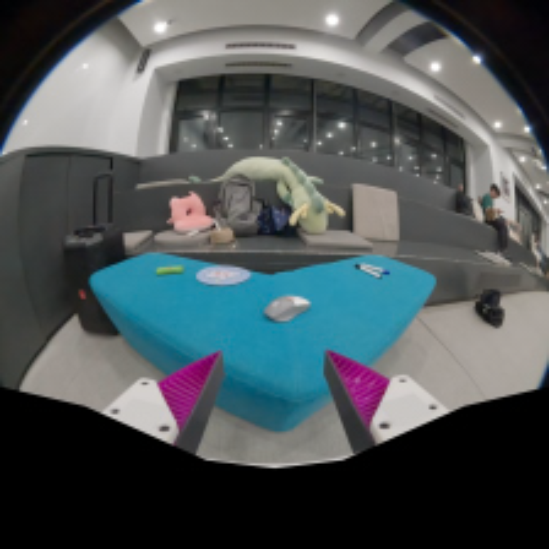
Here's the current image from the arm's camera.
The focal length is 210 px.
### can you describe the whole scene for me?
it's an indoor lounge with dark stepped seating, cushions and a row of dark windows behind. plush toys and bags sit on the steps, and someone is sitting over on the right. in front, a gripper with magenta pads points at a blue padded piece holding a few small objects.

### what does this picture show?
a two-fingered gripper facing a blue padded surface with a few small items on it, in a lounge with tiered seating.

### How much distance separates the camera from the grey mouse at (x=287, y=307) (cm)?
51.0 cm.

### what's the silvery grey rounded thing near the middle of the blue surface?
it looks like a computer mouse.

